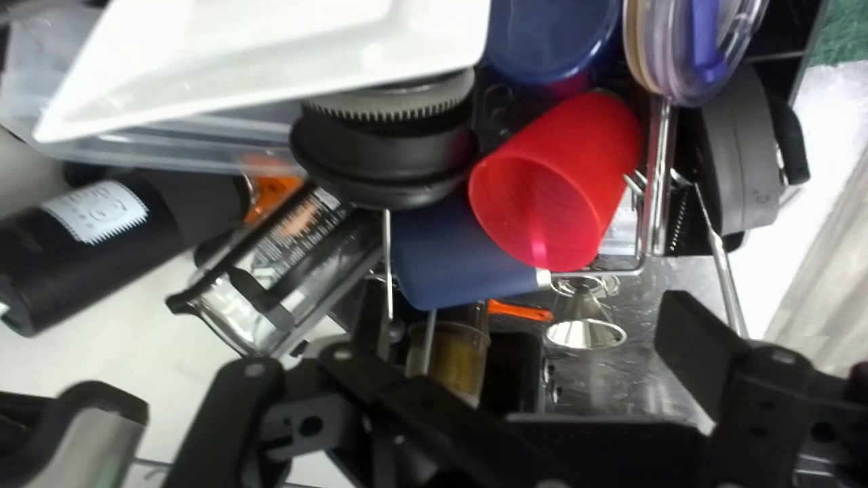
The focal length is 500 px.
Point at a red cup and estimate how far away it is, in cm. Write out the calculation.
Position in the image: (546, 184)
Endpoints: (514, 257), (589, 93)
Span in the image = sqrt((589 - 514)**2 + (257 - 93)**2) = 180 px
True span ~ 10.1 cm
Distance from the camera = focal length * true span / span in the image = 500 * 10.1 / 180 = 28.1 cm
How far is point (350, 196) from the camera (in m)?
0.26
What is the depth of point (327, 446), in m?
0.12
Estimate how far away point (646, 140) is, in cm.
27.6
